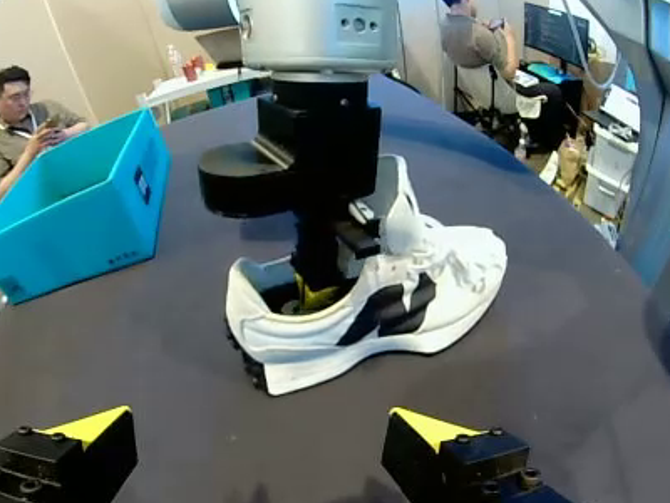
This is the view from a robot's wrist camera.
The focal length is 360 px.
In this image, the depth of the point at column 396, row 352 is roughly 327 millimeters.
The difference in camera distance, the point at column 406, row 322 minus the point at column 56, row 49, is -1326 millimeters.
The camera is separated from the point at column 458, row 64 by 1853 millimeters.
